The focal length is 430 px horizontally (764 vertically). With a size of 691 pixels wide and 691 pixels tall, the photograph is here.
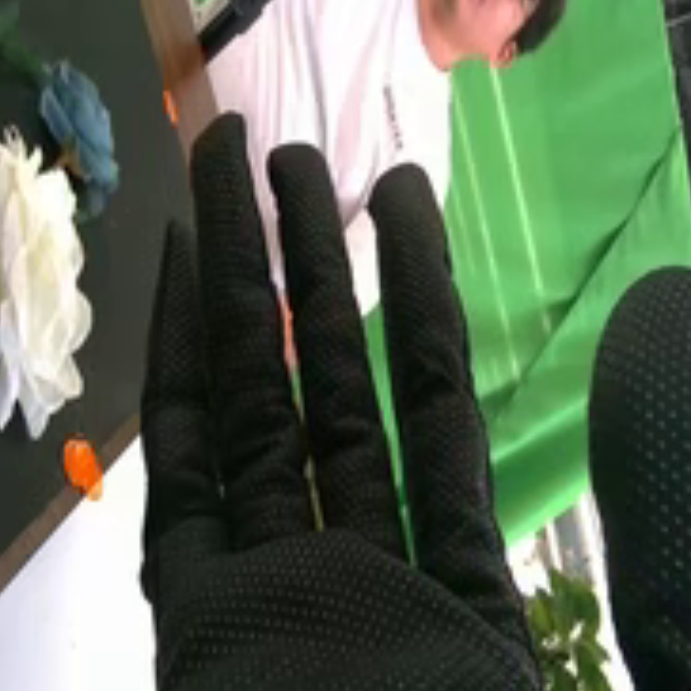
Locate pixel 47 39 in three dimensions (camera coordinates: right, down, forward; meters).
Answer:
(-0.173, -0.100, 0.239)

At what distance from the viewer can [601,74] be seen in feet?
4.87

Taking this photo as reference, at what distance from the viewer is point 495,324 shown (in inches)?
61.06

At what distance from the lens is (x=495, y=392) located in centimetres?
157.3

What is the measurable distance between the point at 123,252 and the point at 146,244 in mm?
29

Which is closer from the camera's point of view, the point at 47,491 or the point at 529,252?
the point at 47,491

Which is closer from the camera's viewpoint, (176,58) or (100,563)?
(100,563)

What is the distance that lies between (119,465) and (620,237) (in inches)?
66.02

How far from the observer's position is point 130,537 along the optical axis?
0.22 meters

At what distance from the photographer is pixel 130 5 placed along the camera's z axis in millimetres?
353

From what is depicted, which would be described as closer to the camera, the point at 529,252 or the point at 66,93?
the point at 66,93

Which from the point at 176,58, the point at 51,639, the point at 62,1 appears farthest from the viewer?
the point at 176,58

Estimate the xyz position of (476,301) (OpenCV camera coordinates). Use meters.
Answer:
(0.465, -0.087, 1.553)

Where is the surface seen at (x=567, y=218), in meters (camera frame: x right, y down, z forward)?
(0.767, -0.248, 1.515)

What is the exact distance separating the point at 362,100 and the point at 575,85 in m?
1.04

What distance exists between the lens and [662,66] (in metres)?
1.46

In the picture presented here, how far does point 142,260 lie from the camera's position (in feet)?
0.94

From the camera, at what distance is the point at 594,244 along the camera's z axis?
4.951 feet

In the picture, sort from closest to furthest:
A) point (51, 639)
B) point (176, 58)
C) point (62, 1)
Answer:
1. point (51, 639)
2. point (62, 1)
3. point (176, 58)

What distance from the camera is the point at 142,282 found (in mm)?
281

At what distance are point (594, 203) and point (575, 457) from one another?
0.50 m

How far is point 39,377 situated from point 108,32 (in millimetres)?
209

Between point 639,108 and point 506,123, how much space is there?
1.402 feet
